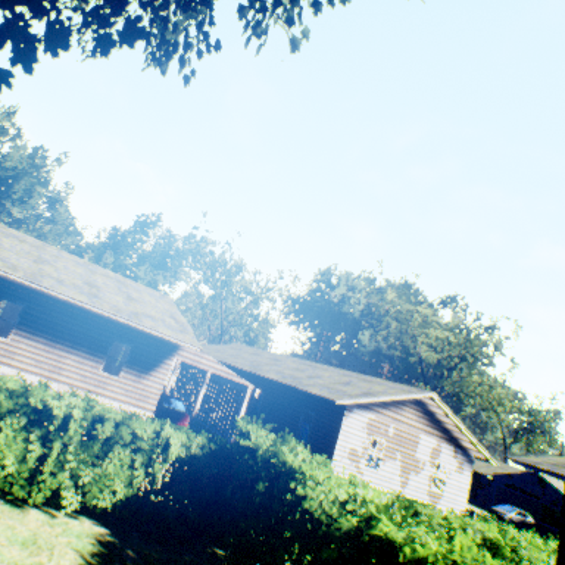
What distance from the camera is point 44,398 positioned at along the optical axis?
34.1 feet

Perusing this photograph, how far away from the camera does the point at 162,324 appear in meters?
22.0

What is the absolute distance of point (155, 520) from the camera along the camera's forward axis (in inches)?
491

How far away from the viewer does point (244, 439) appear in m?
11.8

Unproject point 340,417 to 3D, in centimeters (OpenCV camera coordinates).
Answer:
(268, 648, 2512)

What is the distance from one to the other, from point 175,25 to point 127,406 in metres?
16.7

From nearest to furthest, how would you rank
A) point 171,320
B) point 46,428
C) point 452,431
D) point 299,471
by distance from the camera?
point 299,471
point 46,428
point 171,320
point 452,431

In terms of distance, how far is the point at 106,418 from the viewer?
1083cm

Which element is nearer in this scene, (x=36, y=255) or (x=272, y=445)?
(x=272, y=445)

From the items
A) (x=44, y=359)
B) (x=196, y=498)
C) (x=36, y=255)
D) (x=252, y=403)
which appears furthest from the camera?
(x=252, y=403)

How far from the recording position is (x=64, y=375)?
19.7 m

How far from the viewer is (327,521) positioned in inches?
289

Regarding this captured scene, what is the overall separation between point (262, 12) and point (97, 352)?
1670cm

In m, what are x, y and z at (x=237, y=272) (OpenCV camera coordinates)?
(-6.27, -1.51, 63.10)

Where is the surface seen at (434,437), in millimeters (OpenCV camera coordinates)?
(8114, 8260, 28654)

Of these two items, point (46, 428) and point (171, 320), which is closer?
point (46, 428)

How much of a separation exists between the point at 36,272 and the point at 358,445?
17.5 m

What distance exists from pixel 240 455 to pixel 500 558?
474 inches

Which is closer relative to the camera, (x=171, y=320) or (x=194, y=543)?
(x=194, y=543)

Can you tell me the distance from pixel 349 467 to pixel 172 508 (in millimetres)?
15074

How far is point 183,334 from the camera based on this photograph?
22296 mm

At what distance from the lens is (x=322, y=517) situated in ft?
24.2

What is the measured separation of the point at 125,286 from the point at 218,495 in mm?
15233
